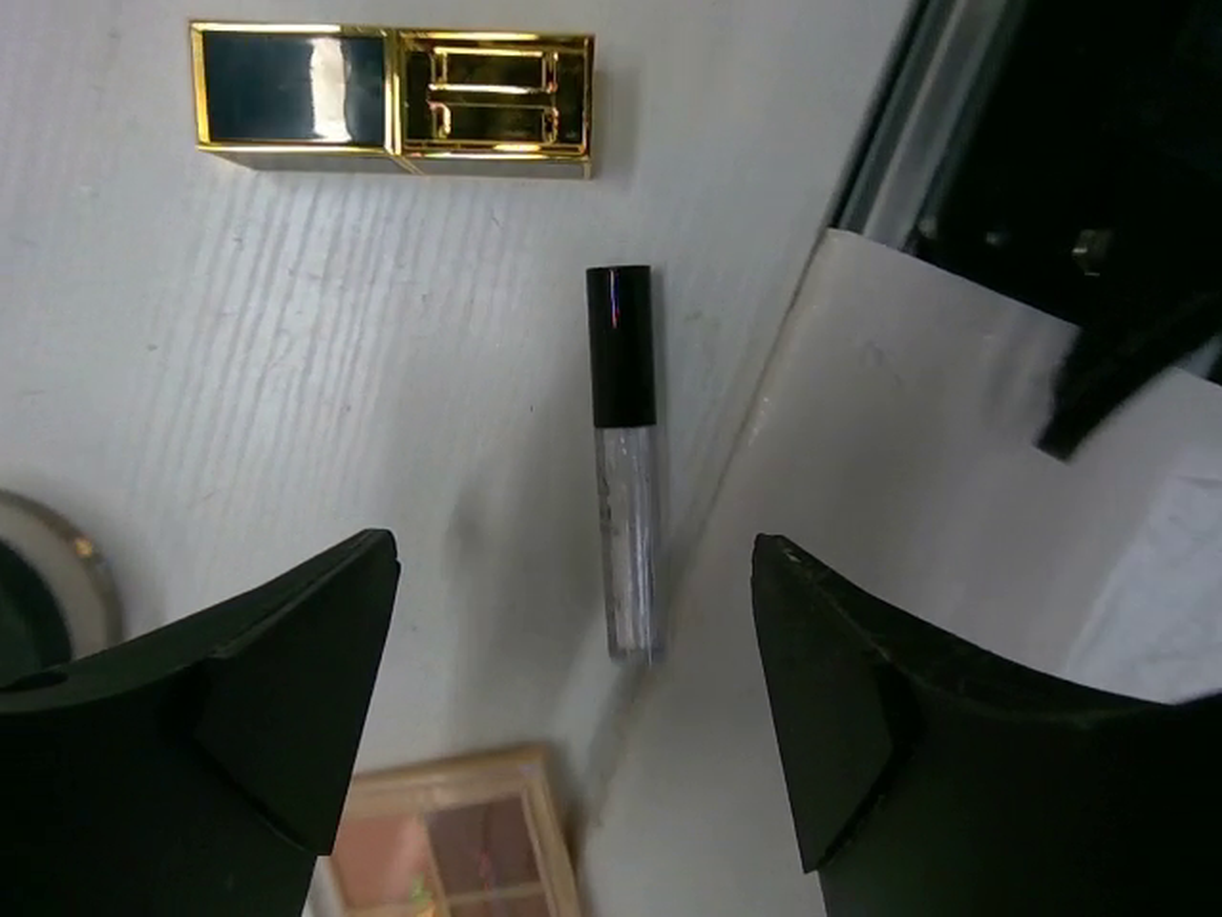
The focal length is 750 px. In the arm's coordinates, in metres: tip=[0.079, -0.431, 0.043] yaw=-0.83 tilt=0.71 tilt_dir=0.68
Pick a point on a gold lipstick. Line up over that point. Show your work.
Gold lipstick: at (390, 119)
Spot straight below the gripper: (569, 518)
Gap right in the image ≈ -0.032 m
Gap up in the image ≈ 0.081 m
Image right, in the arm's axes = (cos(yaw), sin(yaw)) = (cos(-0.83), sin(-0.83)) = (0.675, -0.738)
Image up, in the arm's axes = (-sin(yaw), cos(yaw)) = (0.738, 0.675)
Move = gap right × image right + gap up × image up = -0.032 × (0.675, -0.738) + 0.081 × (0.738, 0.675) = (0.038, 0.078) m
Target = tip + move = (0.079, -0.431) + (0.038, 0.078) = (0.117, -0.353) m
Length of the move = √(0.038² + 0.078²) = 0.087 m
Lined up before the move (within 0.02 m)? 0.087 ≥ 0.02, so no
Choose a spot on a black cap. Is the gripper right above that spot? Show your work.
Black cap: at (621, 348)
Spot straight below the gripper: (569, 518)
Gap right in the image ≈ 0.011 m
Gap up in the image ≈ 0.039 m
Image right, in the arm's axes = (cos(yaw), sin(yaw)) = (cos(-0.83), sin(-0.83)) = (0.675, -0.738)
Image up, in the arm's axes = (-sin(yaw), cos(yaw)) = (0.738, 0.675)
Move = gap right × image right + gap up × image up = 0.011 × (0.675, -0.738) + 0.039 × (0.738, 0.675) = (0.036, 0.018) m
Target = tip + move = (0.079, -0.431) + (0.036, 0.018) = (0.115, -0.413) m
Length of the move = √(0.036² + 0.018²) = 0.040 m
Lined up (within 0.02 m)? 0.040 ≥ 0.02, so no
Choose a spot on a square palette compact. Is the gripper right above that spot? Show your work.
Square palette compact: at (459, 830)
Spot straight below the gripper: (569, 518)
Gap right in the image ≈ -0.028 m
Gap up in the image ≈ -0.078 m
Image right, in the arm's axes = (cos(yaw), sin(yaw)) = (cos(-0.83), sin(-0.83)) = (0.675, -0.738)
Image up, in the arm's axes = (-sin(yaw), cos(yaw)) = (0.738, 0.675)
Move = gap right × image right + gap up × image up = -0.028 × (0.675, -0.738) + (-0.078) × (0.738, 0.675) = (-0.076, -0.032) m
Target = tip + move = (0.079, -0.431) + (-0.076, -0.032) = (0.003, -0.463) m
Length of the move = √((-0.076)² + (-0.032)²) = 0.082 m
Lined up (within 0.02 m)? 0.082 ≥ 0.02, so no
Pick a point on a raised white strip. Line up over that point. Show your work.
Raised white strip: at (915, 442)
Spot straight below the gripper: (569, 518)
Gap right in the image ≈ 0.078 m
Gap up in the image ≈ 0.018 m
Image right, in the arm's axes = (cos(yaw), sin(yaw)) = (cos(-0.83), sin(-0.83)) = (0.675, -0.738)
Image up, in the arm's axes = (-sin(yaw), cos(yaw)) = (0.738, 0.675)
Move = gap right × image right + gap up × image up = 0.078 × (0.675, -0.738) + 0.018 × (0.738, 0.675) = (0.066, -0.045) m
Target = tip + move = (0.079, -0.431) + (0.066, -0.045) = (0.145, -0.476) m
Length of the move = √(0.066² + (-0.045)²) = 0.080 m
Lined up before the move (within 0.02 m)? 0.080 ≥ 0.02, so no
